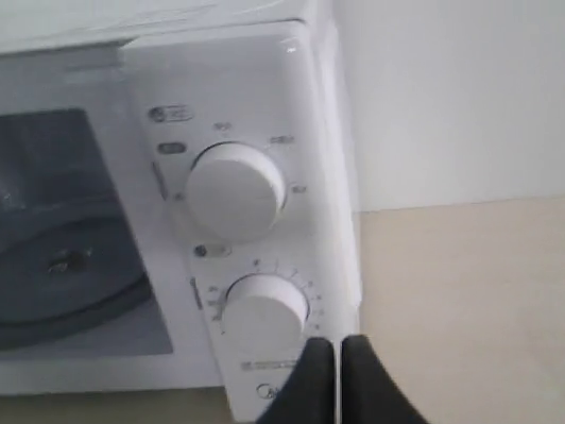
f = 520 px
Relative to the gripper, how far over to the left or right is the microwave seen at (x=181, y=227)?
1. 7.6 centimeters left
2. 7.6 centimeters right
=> 1.
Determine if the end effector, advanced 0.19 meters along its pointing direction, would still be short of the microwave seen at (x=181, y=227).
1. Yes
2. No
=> 2.
